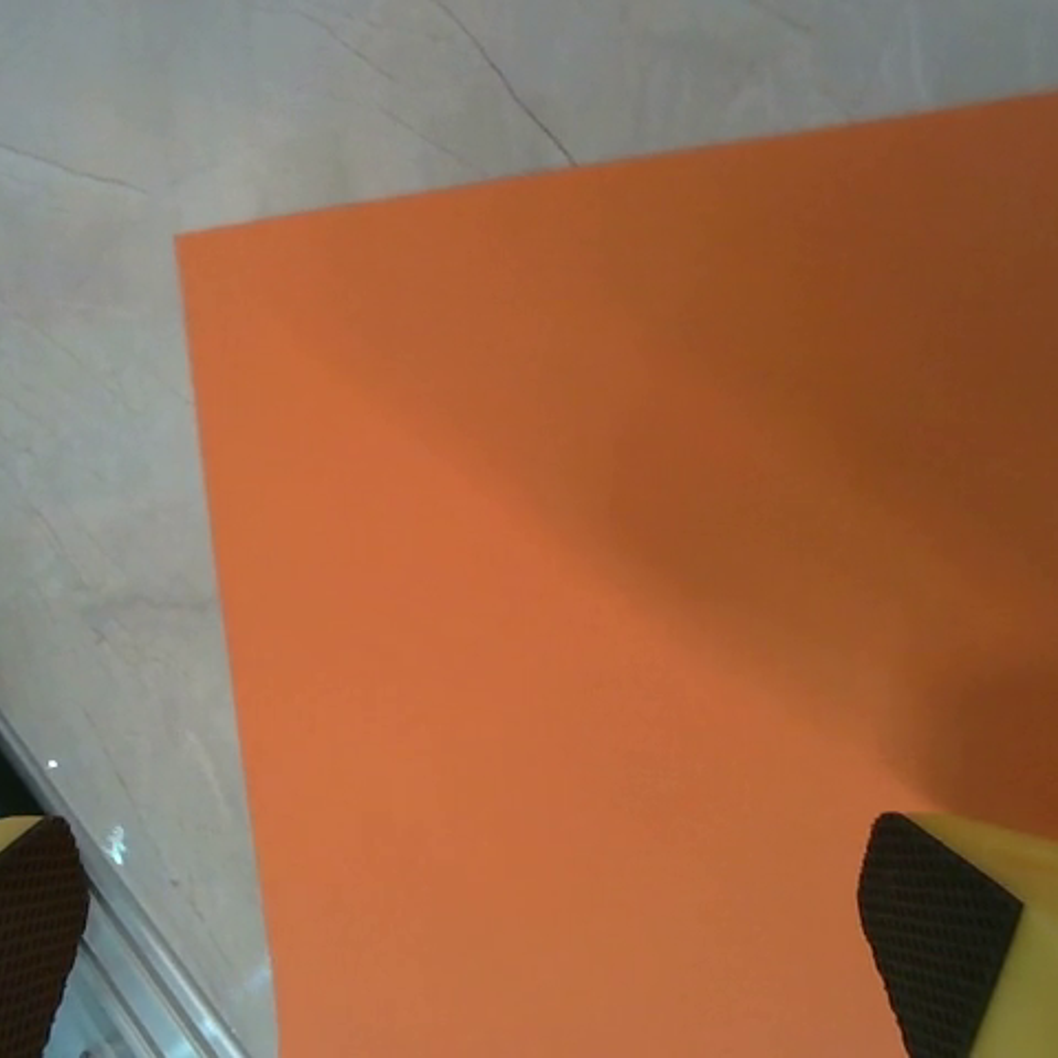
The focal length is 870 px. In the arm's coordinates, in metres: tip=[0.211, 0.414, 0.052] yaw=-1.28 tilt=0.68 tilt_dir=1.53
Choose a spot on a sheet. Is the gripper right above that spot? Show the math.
Sheet: pixel (642, 576)
Going straight down, the gripper lands at: (639, 720)
Offset right in the picture ~ -0.001 m
Offset up in the picture ~ 0.021 m
Picture right, in the arm's axes = (cos(yaw), sin(yaw)) = (cos(-1.28), sin(-1.28)) = (0.287, -0.958)
Picture up, in the arm's axes = (-sin(yaw), cos(yaw)) = (0.958, 0.287)
Move = offset right * picture right + offset up * picture up = -0.001 * (0.287, -0.958) + 0.021 * (0.958, 0.287) = (0.020, 0.007) m
Target = tip + move = (0.211, 0.414) + (0.020, 0.007) = (0.231, 0.421) m
Distance to move = sqrt(0.020**2 + 0.007**2) = 0.021 m
Lined up (within 0.02 m)? 0.021 >= 0.02, so no
